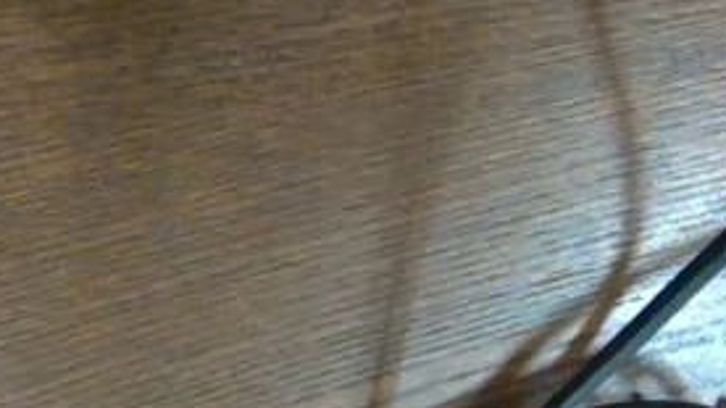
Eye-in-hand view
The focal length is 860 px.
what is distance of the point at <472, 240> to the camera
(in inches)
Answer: It's roughly 6.3 in from the lens.
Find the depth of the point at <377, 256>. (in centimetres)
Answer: Somewhere near 15.4 cm.
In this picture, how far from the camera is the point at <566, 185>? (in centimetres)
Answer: About 16.4 cm.
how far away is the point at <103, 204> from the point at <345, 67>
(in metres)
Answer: ~0.045 m
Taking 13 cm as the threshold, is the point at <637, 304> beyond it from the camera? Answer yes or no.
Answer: yes
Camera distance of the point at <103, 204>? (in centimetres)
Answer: Close to 13.5 cm.
